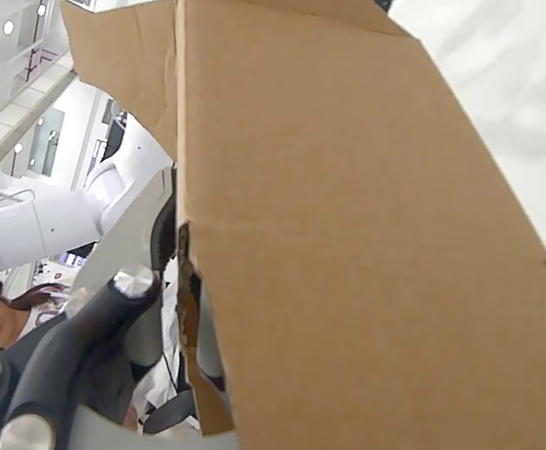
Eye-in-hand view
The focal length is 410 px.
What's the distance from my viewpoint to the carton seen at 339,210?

It's roughly 8 centimetres from the lens.

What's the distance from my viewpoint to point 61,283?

It's roughly 103 centimetres from the lens.

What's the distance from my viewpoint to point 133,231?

It's roughly 10 centimetres from the lens.

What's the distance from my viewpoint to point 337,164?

It's roughly 8 centimetres from the lens.

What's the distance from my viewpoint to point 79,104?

It's roughly 568 centimetres from the lens.

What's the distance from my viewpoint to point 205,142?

It's roughly 8 centimetres from the lens.

